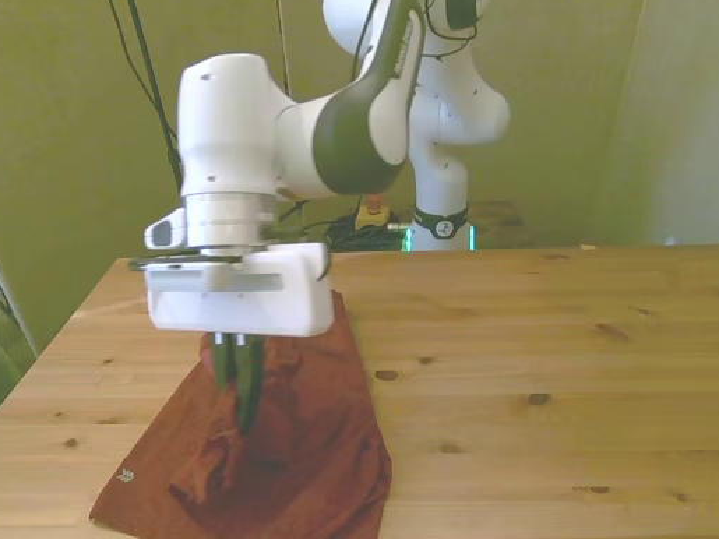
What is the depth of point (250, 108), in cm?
48.0
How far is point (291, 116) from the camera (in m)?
0.526
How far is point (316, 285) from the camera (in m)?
0.471
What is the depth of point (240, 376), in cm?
51.4
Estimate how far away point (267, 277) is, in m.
0.485
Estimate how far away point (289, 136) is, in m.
0.518
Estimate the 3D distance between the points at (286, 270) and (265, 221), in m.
0.056
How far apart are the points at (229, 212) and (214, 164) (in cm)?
4.5
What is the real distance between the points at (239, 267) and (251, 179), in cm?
8.0
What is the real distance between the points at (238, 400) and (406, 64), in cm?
37.0
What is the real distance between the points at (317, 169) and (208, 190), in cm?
10.1
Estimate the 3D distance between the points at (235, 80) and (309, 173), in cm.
10.3
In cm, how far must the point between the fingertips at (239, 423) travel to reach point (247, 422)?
1.1
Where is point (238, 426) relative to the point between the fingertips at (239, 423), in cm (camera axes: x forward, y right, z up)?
-1.3, 0.2, 0.0
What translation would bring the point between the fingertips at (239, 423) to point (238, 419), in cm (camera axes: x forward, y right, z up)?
-1.4, 0.2, 0.7
